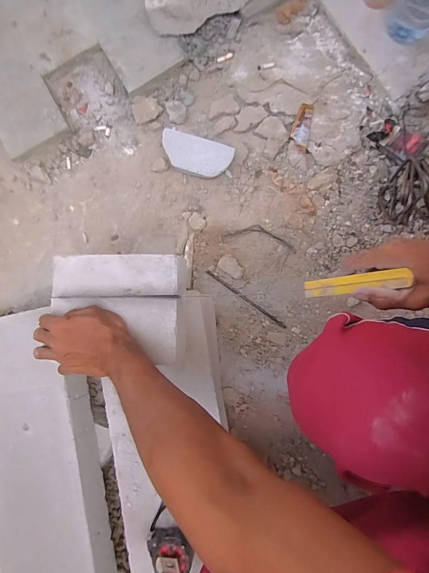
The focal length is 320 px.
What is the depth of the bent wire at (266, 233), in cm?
68.2
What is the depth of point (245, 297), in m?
0.68
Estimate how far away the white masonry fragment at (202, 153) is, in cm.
69.5
